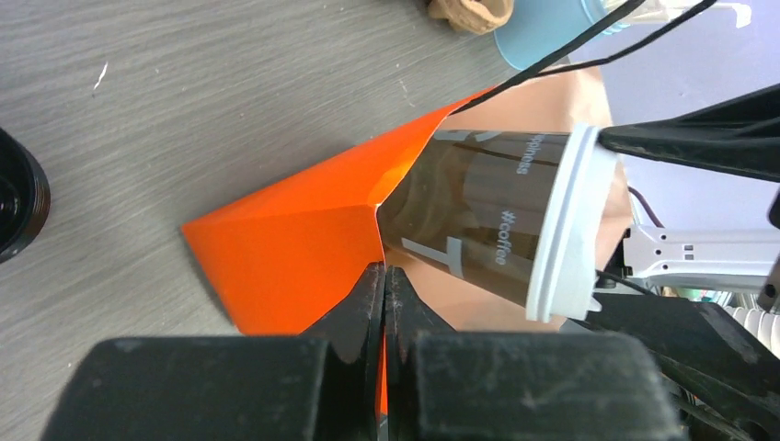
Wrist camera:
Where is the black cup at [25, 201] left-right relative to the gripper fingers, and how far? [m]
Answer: 0.190 m left.
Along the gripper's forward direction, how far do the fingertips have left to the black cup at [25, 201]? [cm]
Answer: Approx. 6.0 cm.
